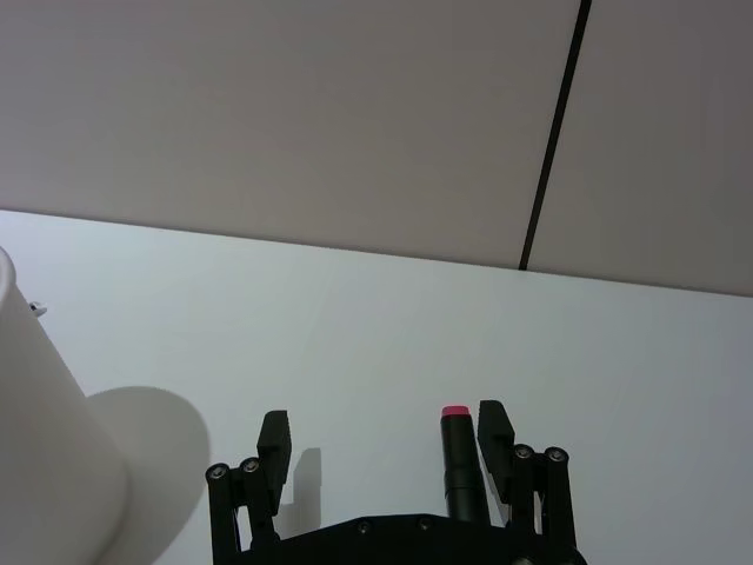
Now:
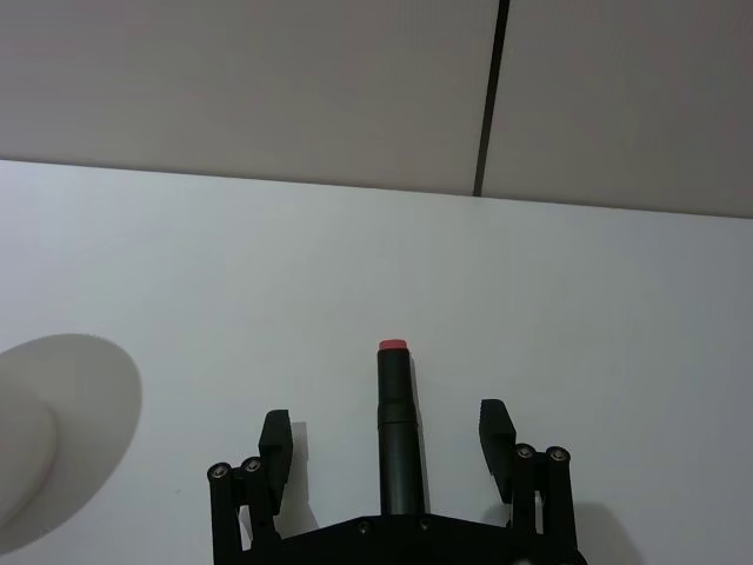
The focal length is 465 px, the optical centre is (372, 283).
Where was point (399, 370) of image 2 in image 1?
[462, 435]
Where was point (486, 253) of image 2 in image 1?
[535, 325]
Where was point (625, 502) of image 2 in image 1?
out of view
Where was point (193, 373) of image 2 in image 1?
[256, 430]
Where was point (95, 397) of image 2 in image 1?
[161, 449]
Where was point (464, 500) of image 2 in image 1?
out of view
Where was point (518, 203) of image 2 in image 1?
[563, 278]
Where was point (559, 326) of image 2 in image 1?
[610, 399]
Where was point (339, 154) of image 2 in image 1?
[394, 227]
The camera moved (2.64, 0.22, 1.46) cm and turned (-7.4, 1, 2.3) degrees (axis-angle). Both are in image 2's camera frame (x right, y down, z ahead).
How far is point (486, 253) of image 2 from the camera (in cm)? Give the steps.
Same point in image 1: (535, 325)
Lens distortion: small
Without the rotation = (535, 325) rotated by (7.4, -1, -2.3) degrees = (526, 258)
Parallax in x = 526 − 486 = 40 px
Pixels from centre = 526 − 372 = 154 px
Depth = (focal length × move right − pixels from centre × move ahead) ÷ parallax = (465 × 2.64 − 154 × 1.46) ÷ 40 = (1227.6 − 224.84) ÷ 40 = 1002.76 ÷ 40 = 25.1 cm
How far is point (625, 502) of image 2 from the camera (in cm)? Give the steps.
Same point in image 1: out of view, so can't triangulate
Estimated depth ≈ 17.8 cm
